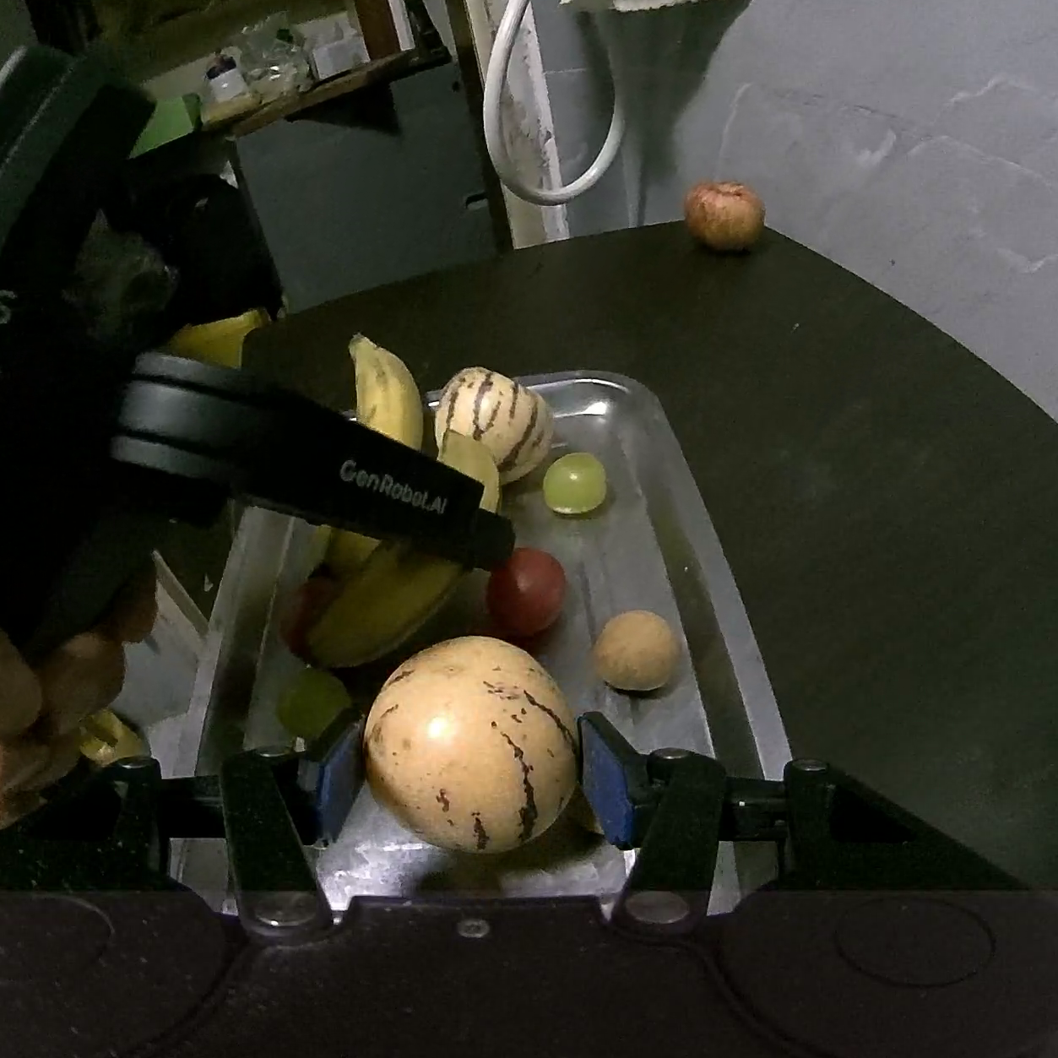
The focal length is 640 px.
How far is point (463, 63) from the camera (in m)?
0.637
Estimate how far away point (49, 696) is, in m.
0.118
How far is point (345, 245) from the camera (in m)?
1.030
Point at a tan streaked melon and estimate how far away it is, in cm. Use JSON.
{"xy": [470, 743], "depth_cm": 12.0}
